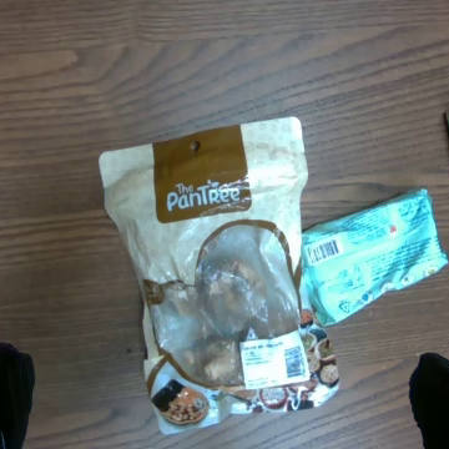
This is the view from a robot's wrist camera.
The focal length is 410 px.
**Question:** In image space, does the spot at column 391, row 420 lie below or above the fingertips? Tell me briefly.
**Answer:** The spot at column 391, row 420 appears below the fingertips in the 2D image.

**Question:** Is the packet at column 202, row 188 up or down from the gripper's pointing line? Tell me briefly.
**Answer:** The gripper should go down.

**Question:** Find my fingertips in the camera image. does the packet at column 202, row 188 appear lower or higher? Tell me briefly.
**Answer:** The packet at column 202, row 188 is higher in the camera image.

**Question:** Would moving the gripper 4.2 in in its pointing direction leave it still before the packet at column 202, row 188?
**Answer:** Yes

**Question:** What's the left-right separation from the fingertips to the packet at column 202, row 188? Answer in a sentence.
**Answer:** Compared with the fingertips, the packet at column 202, row 188 sits off to the side by 0.5 in to the left.

